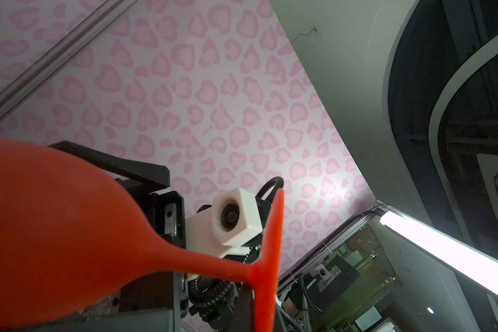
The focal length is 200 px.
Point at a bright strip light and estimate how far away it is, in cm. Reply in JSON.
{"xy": [461, 259], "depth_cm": 52.3}
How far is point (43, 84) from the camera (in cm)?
55.4
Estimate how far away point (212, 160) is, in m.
0.704
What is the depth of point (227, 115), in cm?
67.6
